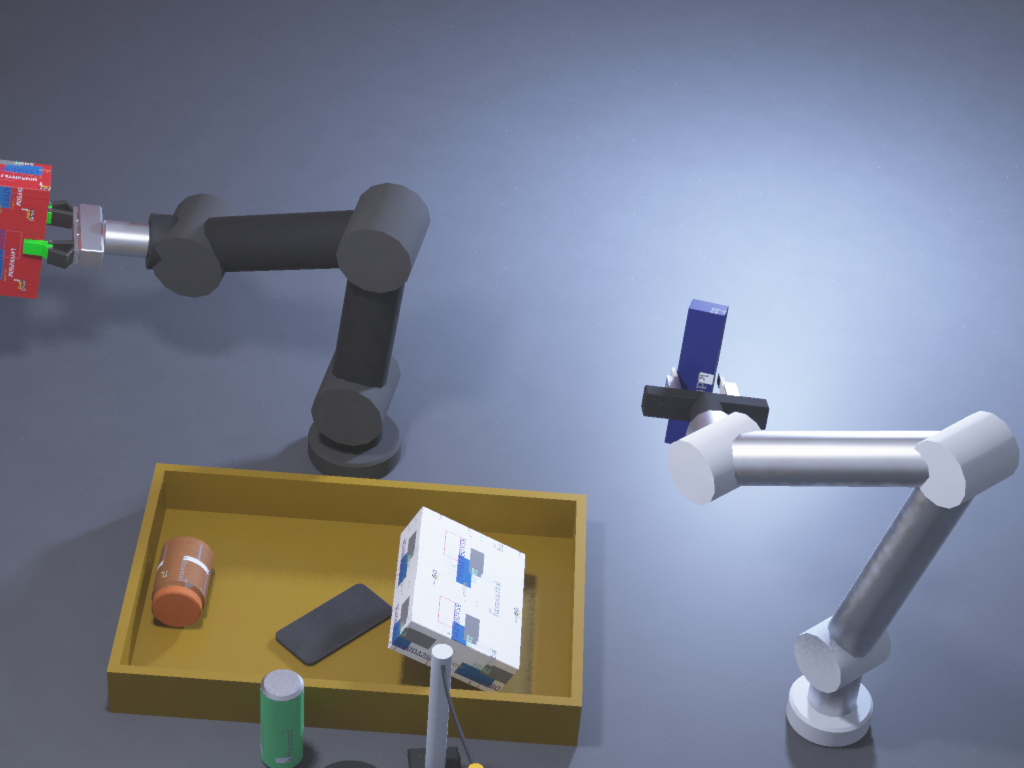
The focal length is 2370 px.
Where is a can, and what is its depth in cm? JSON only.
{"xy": [282, 718], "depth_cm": 290.9}
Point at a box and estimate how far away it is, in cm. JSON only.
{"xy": [458, 600], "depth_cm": 308.5}
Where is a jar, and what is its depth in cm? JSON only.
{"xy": [182, 581], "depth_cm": 311.9}
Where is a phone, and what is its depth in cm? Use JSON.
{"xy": [334, 624], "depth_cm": 316.2}
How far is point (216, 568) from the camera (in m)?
3.242
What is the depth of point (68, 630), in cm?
313.8
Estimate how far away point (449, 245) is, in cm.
386.1
